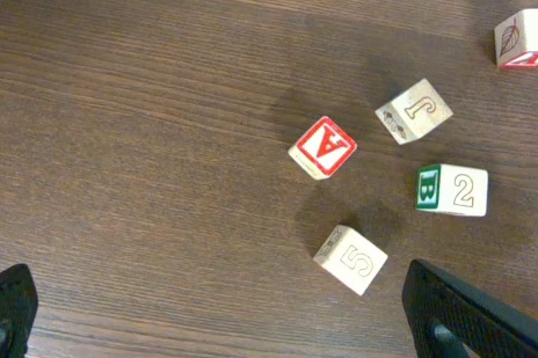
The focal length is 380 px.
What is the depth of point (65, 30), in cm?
28.9
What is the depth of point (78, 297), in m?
0.260
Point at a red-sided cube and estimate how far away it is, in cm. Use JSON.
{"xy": [533, 36], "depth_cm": 25.4}
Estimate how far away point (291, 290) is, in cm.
26.0
